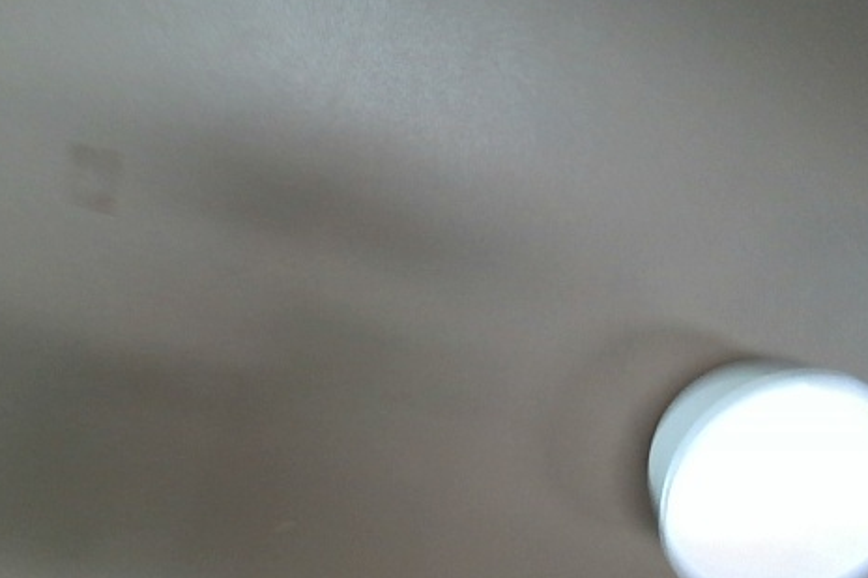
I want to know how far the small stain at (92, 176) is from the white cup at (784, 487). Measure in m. 0.358
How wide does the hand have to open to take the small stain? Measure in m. 0.025
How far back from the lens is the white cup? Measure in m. 0.346
